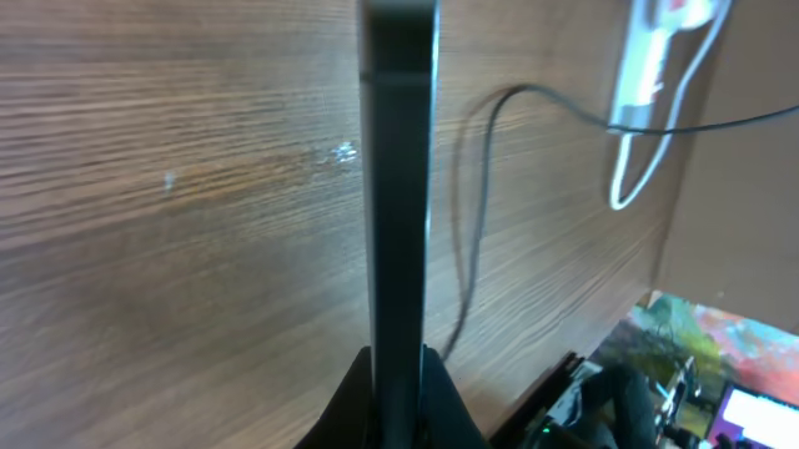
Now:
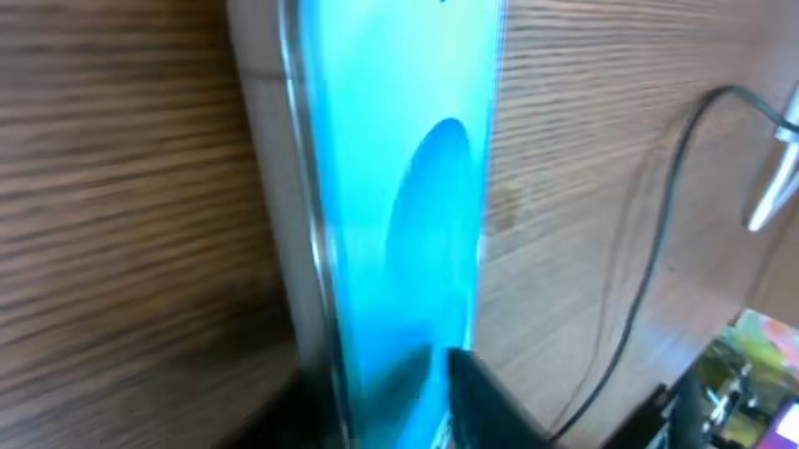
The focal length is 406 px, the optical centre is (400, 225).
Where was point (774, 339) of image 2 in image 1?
[710, 331]
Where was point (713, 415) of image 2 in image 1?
[664, 408]
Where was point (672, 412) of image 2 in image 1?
[580, 377]
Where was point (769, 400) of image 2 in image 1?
[712, 389]
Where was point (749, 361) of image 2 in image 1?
[692, 354]
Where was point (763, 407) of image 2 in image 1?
[707, 396]
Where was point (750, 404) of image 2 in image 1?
[696, 394]
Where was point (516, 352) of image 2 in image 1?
hidden
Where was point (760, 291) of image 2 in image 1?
[660, 273]
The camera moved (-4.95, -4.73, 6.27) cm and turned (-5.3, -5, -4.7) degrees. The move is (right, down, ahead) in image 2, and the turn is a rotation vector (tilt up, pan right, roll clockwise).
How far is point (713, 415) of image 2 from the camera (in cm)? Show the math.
In image 1: (664, 408)
Lens distortion: small
Corrected for the turn = (664, 408) rotated by (5.3, 5, 4.7) degrees = (690, 397)
Shift in x = 690 − 713 = -23 px
Pixels from centre = 690 − 400 = 290 px
Depth = (focal length × move right − pixels from centre × move ahead) / shift = (406 × (-4.95) − 290 × 6.27) / (-23) = (-2009.7 − 1818.3) / (-23) = -3828 / (-23) = 166.4 cm
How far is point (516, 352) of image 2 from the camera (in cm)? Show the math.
In image 1: hidden, so can't triangulate
Depth by eye ≈ 18.6 cm
